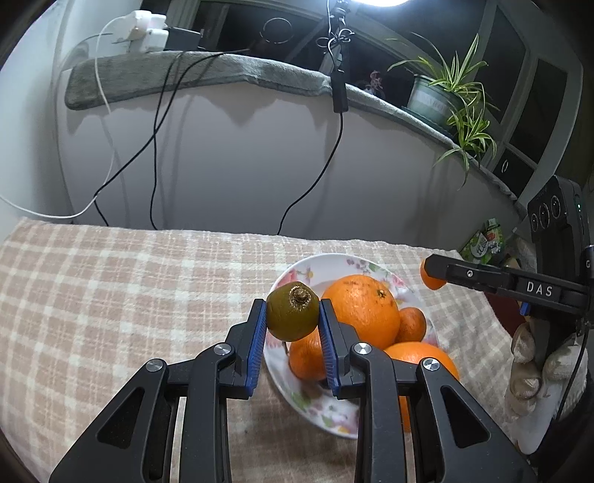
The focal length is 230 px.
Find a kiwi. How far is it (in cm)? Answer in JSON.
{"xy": [292, 316], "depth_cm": 11.0}
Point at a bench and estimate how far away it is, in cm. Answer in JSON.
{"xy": [111, 297], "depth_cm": 15.4}
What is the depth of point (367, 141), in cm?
36.3
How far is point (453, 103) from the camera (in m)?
0.34
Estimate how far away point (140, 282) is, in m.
0.18
